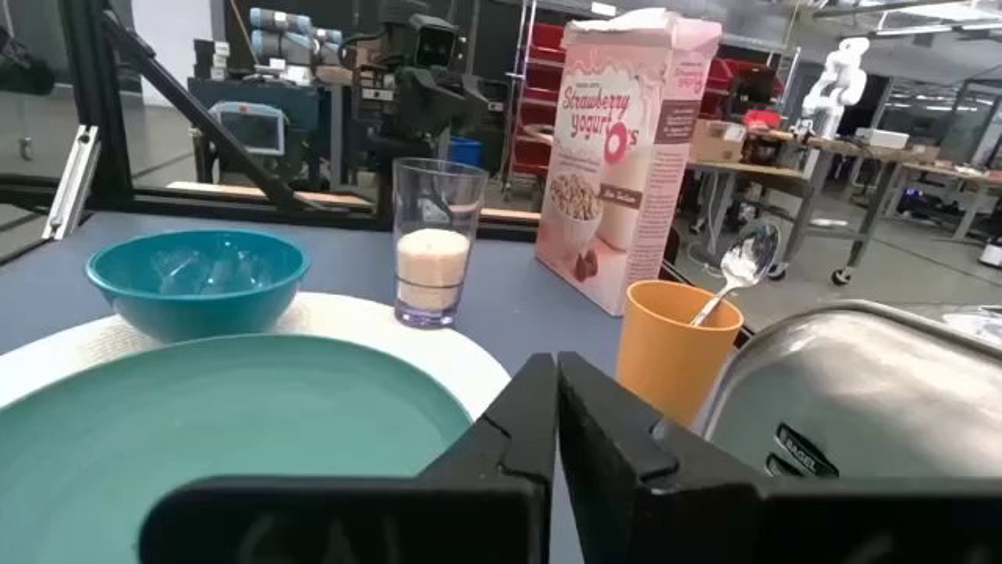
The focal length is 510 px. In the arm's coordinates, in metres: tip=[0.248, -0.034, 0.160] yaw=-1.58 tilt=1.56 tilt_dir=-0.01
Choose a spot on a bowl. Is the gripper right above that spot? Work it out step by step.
Bowl: at (196, 284)
Going straight down, the gripper lands: below the image
Offset right in the image ~ -0.262 m
Offset up in the image ~ 0.309 m
Image right, in the arm's axes = (cos(yaw), sin(yaw)) = (cos(-1.58), sin(-1.58)) = (-0.009, -1.000)
Image up, in the arm's axes = (-sin(yaw), cos(yaw)) = (1.000, -0.009)
Move = offset right * image right + offset up * image up = -0.262 * (-0.009, -1.000) + 0.309 * (1.000, -0.009) = (0.311, 0.259) m
New position = tip + move = (0.248, -0.034) + (0.311, 0.259) = (0.559, 0.225) m
Distance to move = sqrt(0.311**2 + 0.259**2) = 0.405 m
Lined up (within 0.02 m)? 0.405 >= 0.02, so no
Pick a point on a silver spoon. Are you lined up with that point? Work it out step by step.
Silver spoon: at (746, 263)
Going straight down, the gripper lands: below the image
Offset right in the image ~ 0.168 m
Offset up in the image ~ 0.247 m
Image right, in the arm's axes = (cos(yaw), sin(yaw)) = (cos(-1.58), sin(-1.58)) = (-0.009, -1.000)
Image up, in the arm's axes = (-sin(yaw), cos(yaw)) = (1.000, -0.009)
Move = offset right * image right + offset up * image up = 0.168 * (-0.009, -1.000) + 0.247 * (1.000, -0.009) = (0.245, -0.170) m
New position = tip + move = (0.248, -0.034) + (0.245, -0.170) = (0.493, -0.204) m
Distance to move = sqrt(0.245**2 + (-0.170)**2) = 0.298 m
Lined up (within 0.02 m)? 0.298 >= 0.02, so no
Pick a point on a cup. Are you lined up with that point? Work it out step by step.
Cup: at (440, 187)
Going straight down, the gripper lands: below the image
Offset right in the image ~ -0.060 m
Offset up in the image ~ 0.322 m
Image right, in the arm's axes = (cos(yaw), sin(yaw)) = (cos(-1.58), sin(-1.58)) = (-0.009, -1.000)
Image up, in the arm's axes = (-sin(yaw), cos(yaw)) = (1.000, -0.009)
Move = offset right * image right + offset up * image up = -0.060 * (-0.009, -1.000) + 0.322 * (1.000, -0.009) = (0.323, 0.057) m
New position = tip + move = (0.248, -0.034) + (0.323, 0.057) = (0.571, 0.023) m
Distance to move = sqrt(0.323**2 + 0.057**2) = 0.328 m
Lined up (within 0.02 m)? 0.328 >= 0.02, so no
